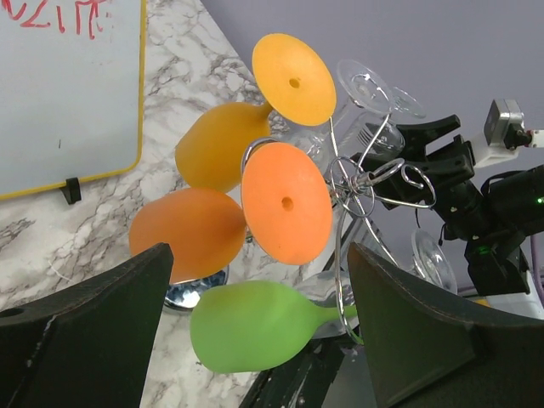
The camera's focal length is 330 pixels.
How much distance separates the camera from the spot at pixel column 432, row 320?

It's roughly 71 mm from the lens.

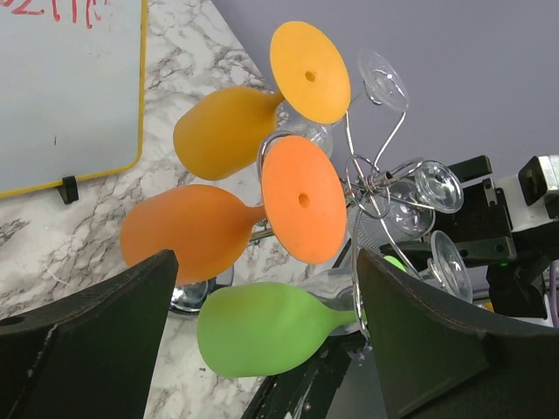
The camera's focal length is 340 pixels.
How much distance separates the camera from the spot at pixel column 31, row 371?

It's roughly 63 mm from the lens.

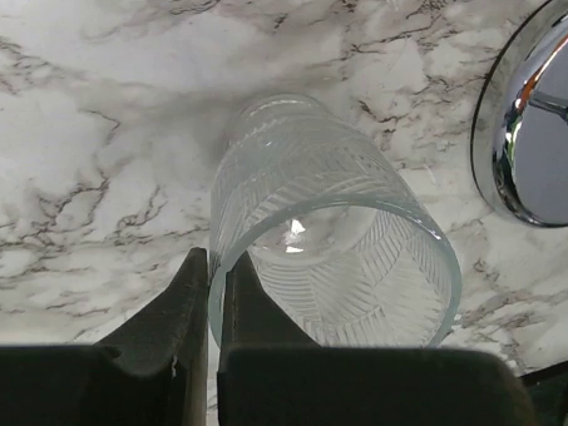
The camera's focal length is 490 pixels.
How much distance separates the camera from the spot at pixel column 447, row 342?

It's roughly 360 mm from the lens.

